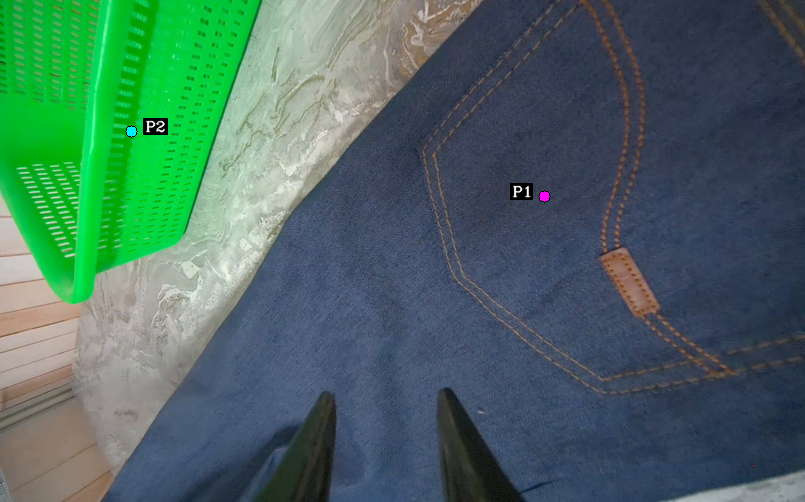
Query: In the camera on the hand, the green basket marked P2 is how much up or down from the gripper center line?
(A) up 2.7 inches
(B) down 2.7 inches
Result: (A) up 2.7 inches
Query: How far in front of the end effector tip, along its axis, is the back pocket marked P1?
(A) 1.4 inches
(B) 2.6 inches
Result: (B) 2.6 inches
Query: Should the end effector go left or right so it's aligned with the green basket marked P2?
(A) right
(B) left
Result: (B) left
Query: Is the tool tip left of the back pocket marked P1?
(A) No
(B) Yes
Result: (B) Yes
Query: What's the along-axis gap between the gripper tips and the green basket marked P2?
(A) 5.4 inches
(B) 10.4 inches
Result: (A) 5.4 inches
